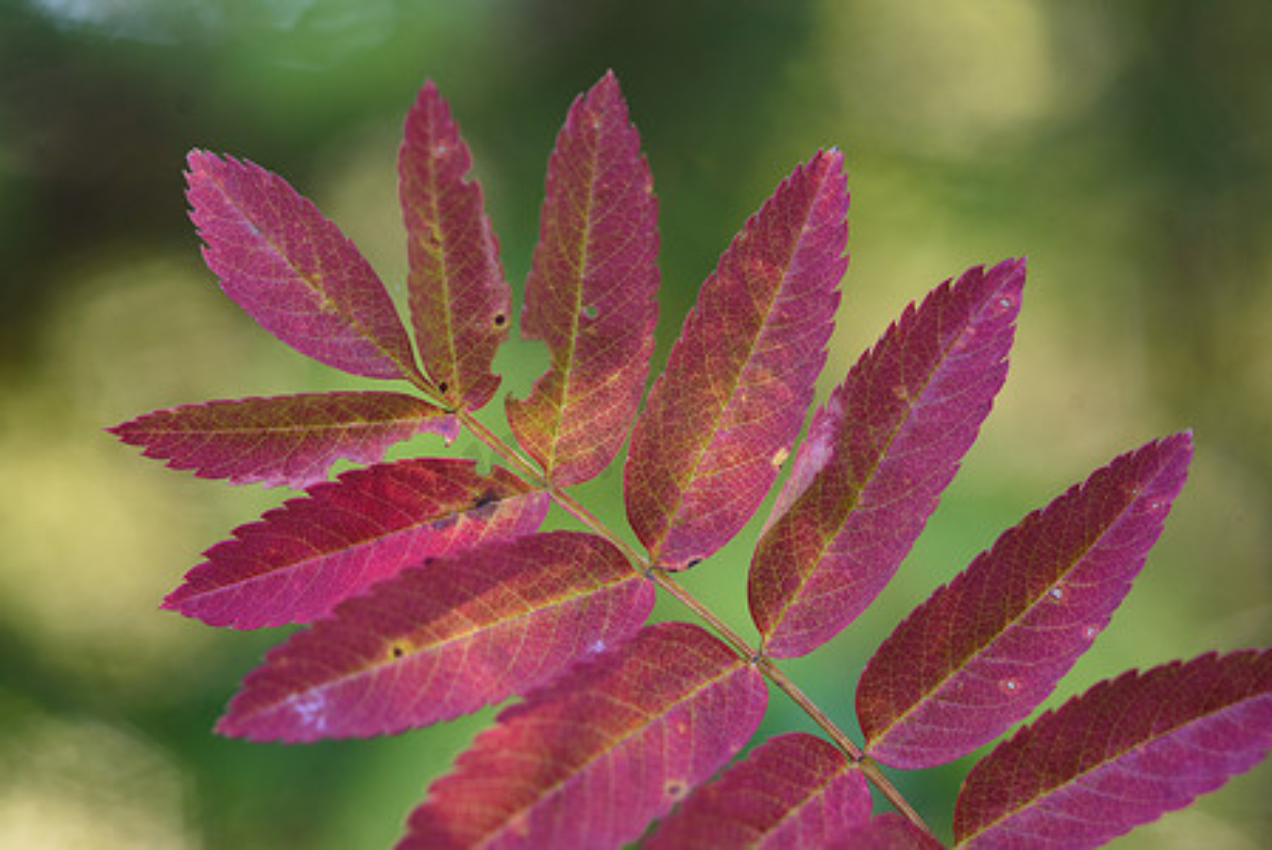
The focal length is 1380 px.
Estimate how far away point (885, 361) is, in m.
0.131
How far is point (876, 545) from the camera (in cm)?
13.3
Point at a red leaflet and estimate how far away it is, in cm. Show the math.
Position in the image: (446, 641)
Opposite edges: (219, 726), (638, 573)
Span in the image = √((638 - 219)² + (726 - 573)²) = 446 px
True span ≈ 4.0 cm
Depth = focal length × true span / span in the image = 1380 × 4.0 / 446 = 12.4 cm
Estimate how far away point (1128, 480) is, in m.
0.129
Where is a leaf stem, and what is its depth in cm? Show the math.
Position in the image: (701, 613)
Opposite edges: (463, 409), (927, 828)
Span in the image = √((927 - 463)² + (828 - 409)²) = 625 px
True span ≈ 6.1 cm
Depth = focal length × true span / span in the image = 1380 × 6.1 / 625 = 13.5 cm
